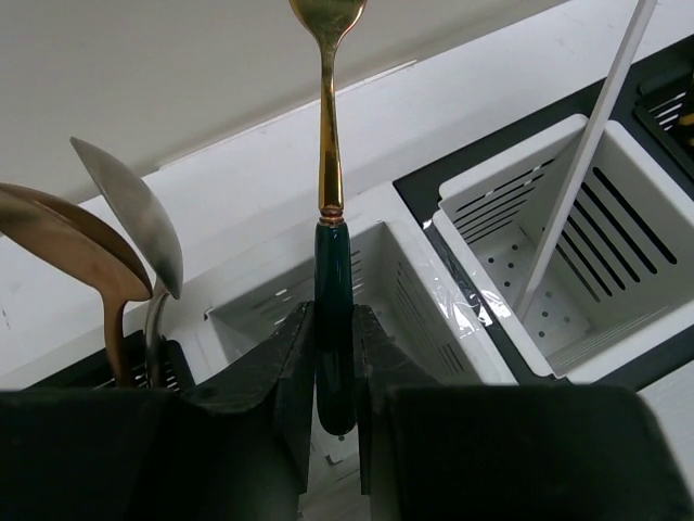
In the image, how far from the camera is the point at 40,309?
299 mm

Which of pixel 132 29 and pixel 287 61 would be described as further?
pixel 287 61

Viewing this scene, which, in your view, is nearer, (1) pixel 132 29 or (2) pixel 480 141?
(2) pixel 480 141

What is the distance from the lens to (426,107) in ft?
1.079

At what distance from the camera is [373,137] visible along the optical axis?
0.324 metres

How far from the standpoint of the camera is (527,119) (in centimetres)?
17.0

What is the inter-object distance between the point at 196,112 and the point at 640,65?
0.267 m

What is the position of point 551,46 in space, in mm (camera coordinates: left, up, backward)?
(-163, 178, -339)

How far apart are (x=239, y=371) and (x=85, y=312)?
10.47 inches

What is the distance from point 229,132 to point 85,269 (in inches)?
9.48

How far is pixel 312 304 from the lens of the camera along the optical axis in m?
0.142

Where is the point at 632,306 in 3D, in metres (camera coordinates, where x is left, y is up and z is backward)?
(-0.135, -0.019, -0.200)

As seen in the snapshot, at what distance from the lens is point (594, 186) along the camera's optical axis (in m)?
0.181

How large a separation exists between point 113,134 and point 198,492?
30.8cm

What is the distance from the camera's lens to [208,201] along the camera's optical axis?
1.041 feet

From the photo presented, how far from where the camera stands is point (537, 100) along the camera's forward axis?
12.75 inches

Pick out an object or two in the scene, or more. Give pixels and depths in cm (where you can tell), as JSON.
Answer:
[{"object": "fork", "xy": [329, 162], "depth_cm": 12.9}, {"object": "white holder", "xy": [422, 315]}]

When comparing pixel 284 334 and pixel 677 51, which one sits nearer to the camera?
pixel 284 334
